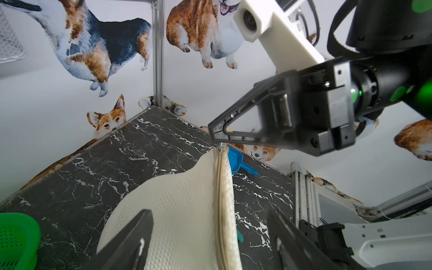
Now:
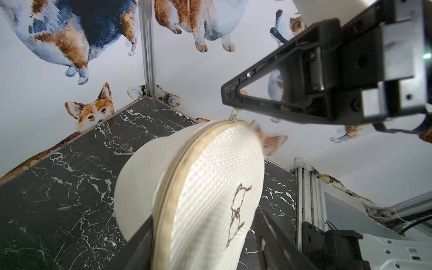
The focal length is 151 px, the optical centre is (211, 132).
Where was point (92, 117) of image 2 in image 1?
[108, 126]
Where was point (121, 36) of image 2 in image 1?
[137, 54]
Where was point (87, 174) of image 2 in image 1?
[107, 177]
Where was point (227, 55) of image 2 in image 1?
[230, 71]
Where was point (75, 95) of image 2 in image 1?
[95, 106]
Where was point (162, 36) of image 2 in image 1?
[172, 53]
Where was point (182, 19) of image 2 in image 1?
[191, 40]
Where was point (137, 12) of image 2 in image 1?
[151, 33]
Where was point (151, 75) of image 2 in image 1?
[159, 87]
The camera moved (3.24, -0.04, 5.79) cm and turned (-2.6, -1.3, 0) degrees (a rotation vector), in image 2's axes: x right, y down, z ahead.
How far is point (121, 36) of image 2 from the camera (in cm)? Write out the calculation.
In image 1: (137, 54)
Lens distortion: small, but non-square pixels can throw off triangulation
Depth by eye ≈ 50.7 cm
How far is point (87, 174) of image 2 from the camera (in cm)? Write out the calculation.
In image 1: (107, 177)
Lens distortion: small
Without the rotation = (107, 177) rotated by (2.6, 1.3, 0) degrees = (113, 169)
Shift in x = 113 - 87 = 26 px
Pixels from centre = 113 - 211 = -98 px
Depth = (focal length * move right - pixels from centre * move ahead) / shift = (151 * 3.24 - (-98) * 5.79) / 26 = (489.24 - (-567.42)) / 26 = 1056.66 / 26 = 40.6 cm
